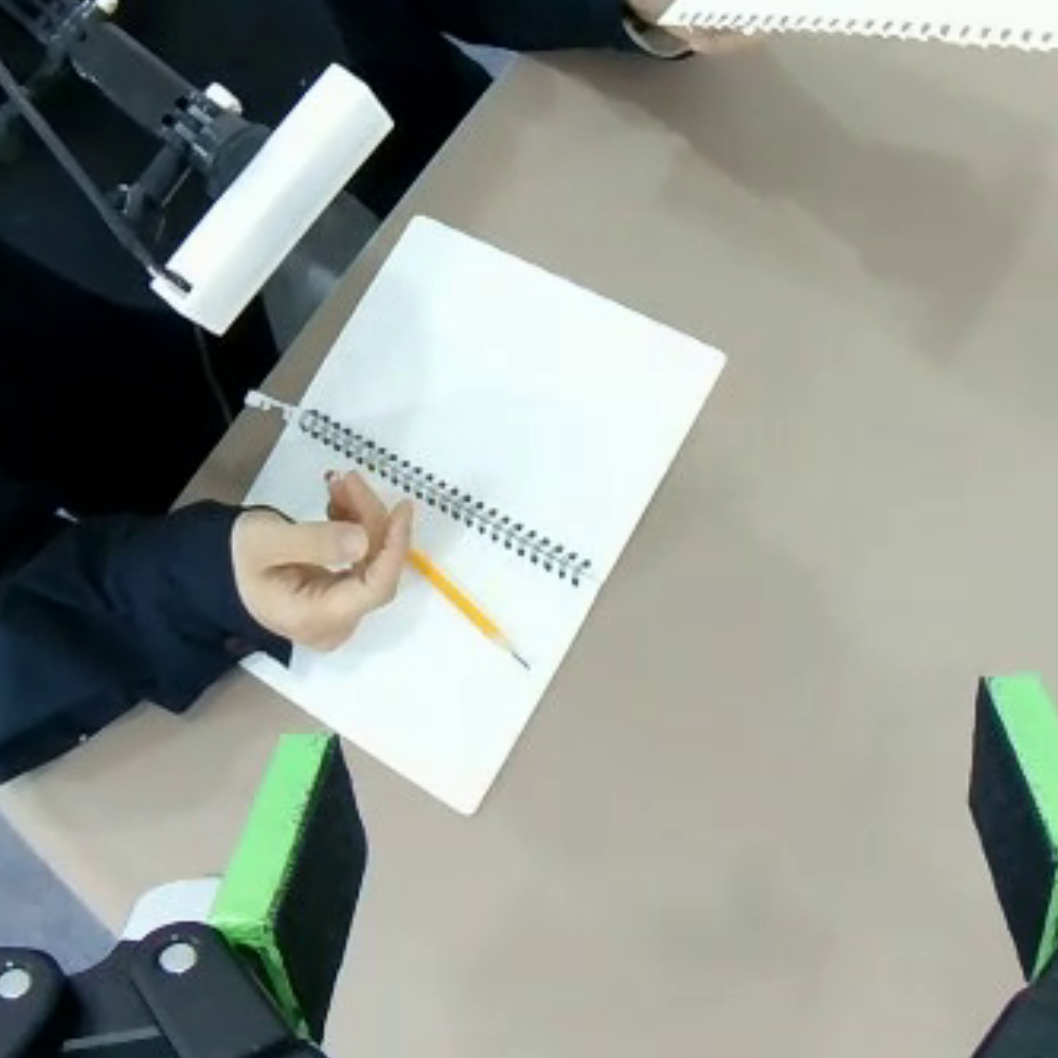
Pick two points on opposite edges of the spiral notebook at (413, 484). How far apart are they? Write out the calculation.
Physical size ~ 22.0 cm
Endpoints: (254, 397), (600, 587)
Size in pixels = sqrt((600 - 254)**2 + (587 - 397)**2) = 395 px
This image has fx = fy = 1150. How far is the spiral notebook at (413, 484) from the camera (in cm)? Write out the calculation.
Depth = focal length * physical size / size in pixels = 1150 * 22.0 / 395 = 64.1 cm
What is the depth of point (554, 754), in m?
0.56
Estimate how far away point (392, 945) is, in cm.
52.8
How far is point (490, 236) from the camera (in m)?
0.67
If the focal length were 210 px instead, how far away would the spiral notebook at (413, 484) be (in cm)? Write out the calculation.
Depth = focal length * physical size / size in pixels = 210 * 22.0 / 395 = 11.7 cm
